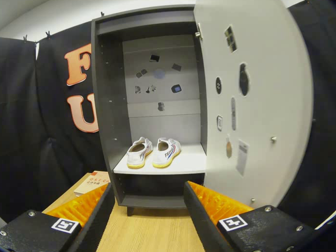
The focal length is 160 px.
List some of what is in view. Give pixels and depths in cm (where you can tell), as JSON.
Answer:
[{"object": "white shelf", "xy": [190, 164], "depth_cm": 54.1}, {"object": "small knob", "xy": [272, 139]}]

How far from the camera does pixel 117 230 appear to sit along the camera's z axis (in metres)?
0.48

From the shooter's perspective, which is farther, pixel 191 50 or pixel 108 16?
pixel 191 50

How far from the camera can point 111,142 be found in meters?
0.53

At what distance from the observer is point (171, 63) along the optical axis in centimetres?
68.5

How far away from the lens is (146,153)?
61.6cm

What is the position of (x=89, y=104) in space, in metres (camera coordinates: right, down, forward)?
(-0.481, -0.151, 0.885)

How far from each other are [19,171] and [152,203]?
0.94 m

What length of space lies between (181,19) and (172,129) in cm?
54.1

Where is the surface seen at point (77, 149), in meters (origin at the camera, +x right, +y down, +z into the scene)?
(-0.633, 0.194, 0.976)

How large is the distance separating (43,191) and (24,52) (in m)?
1.25

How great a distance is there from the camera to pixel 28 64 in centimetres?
76.5

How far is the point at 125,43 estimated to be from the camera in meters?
0.66

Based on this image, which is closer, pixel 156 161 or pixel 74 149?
pixel 156 161

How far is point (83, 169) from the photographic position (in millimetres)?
1007

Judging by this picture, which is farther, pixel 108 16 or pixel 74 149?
pixel 74 149

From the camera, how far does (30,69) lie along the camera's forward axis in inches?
30.90

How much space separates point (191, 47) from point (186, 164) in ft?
1.93
